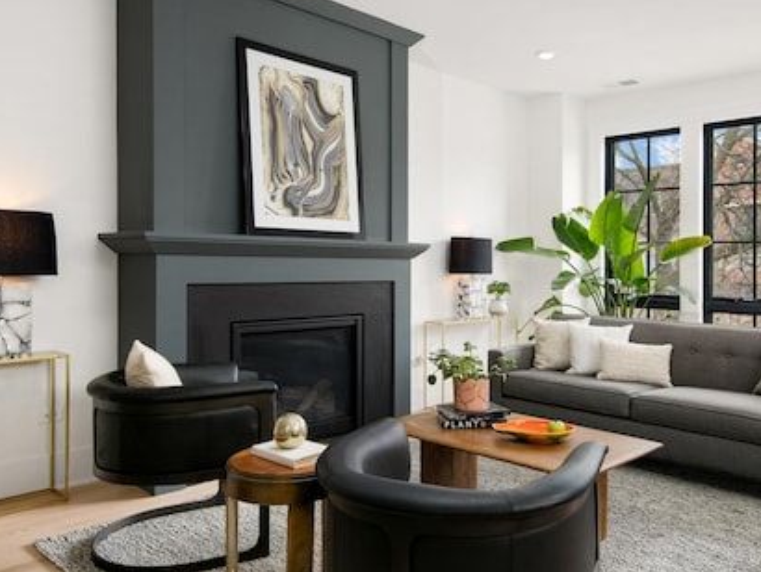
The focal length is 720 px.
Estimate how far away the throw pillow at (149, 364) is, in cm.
286.1
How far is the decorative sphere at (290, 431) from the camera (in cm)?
237.1
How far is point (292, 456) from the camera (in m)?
2.345
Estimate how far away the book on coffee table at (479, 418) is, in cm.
322.1
